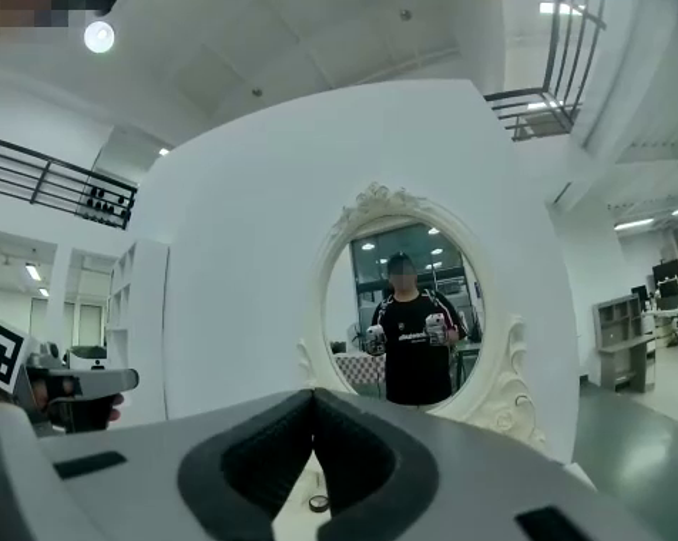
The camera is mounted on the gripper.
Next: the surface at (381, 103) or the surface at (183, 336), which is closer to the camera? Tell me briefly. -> The surface at (381, 103), I think.
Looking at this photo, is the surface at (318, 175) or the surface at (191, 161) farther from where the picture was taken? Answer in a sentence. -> The surface at (191, 161) is further away.
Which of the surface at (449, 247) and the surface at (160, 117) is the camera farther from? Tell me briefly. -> Probably the surface at (160, 117).
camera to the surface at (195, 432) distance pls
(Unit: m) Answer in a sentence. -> The surface at (195, 432) sits about 0.053 meters away.
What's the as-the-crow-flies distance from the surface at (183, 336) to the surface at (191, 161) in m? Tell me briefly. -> Roughly 1.450 meters.
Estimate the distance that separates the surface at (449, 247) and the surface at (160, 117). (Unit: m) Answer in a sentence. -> That's roughly 5.798 meters.
